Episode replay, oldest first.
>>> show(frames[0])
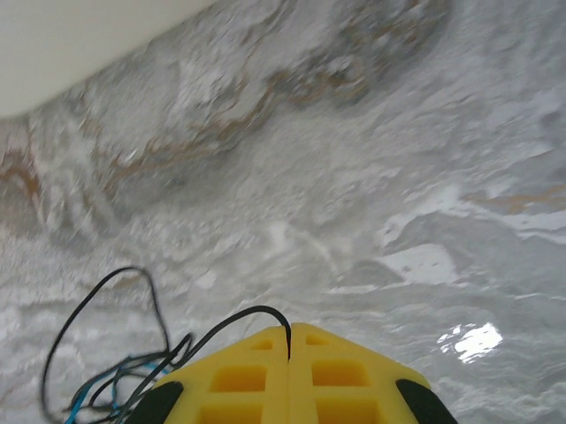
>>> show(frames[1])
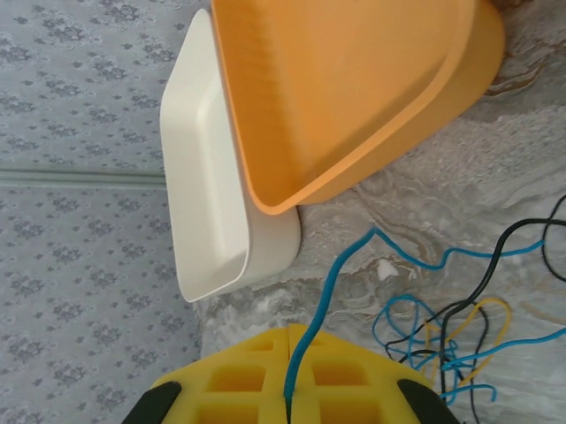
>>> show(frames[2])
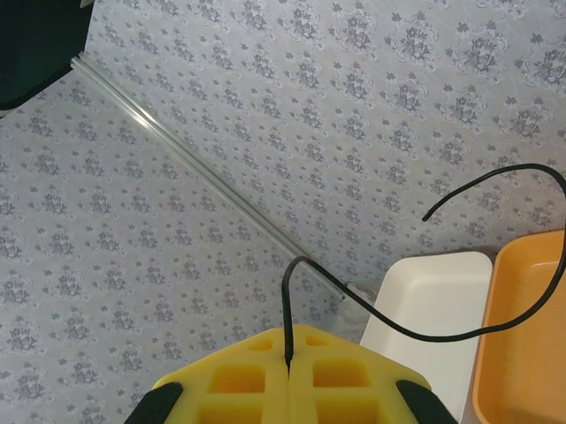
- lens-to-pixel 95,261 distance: 73.3 centimeters
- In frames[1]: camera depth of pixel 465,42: 16.5 centimeters
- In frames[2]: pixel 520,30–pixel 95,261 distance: 83.0 centimeters
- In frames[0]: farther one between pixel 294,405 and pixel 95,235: pixel 95,235
